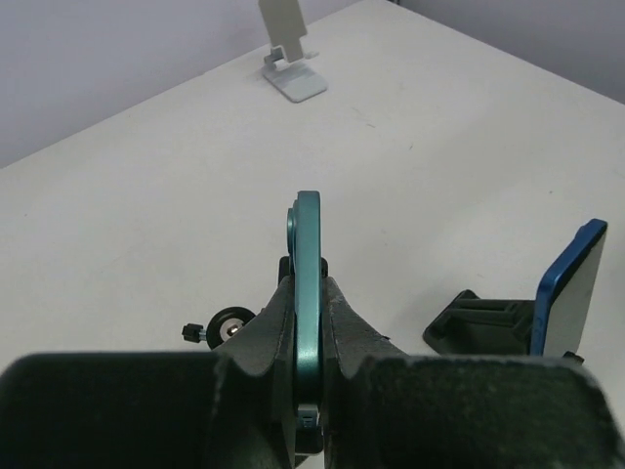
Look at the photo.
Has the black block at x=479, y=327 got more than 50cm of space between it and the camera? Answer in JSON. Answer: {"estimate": false}
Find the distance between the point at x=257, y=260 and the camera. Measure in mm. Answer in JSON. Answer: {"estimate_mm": 418}
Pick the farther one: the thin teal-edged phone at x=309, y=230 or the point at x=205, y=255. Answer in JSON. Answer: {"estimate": "point at x=205, y=255"}
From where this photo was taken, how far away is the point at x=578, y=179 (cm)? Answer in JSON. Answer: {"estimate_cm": 45.9}
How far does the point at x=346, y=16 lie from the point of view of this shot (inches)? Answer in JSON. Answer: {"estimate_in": 28.3}
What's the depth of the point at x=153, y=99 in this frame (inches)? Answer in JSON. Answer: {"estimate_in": 23.5}
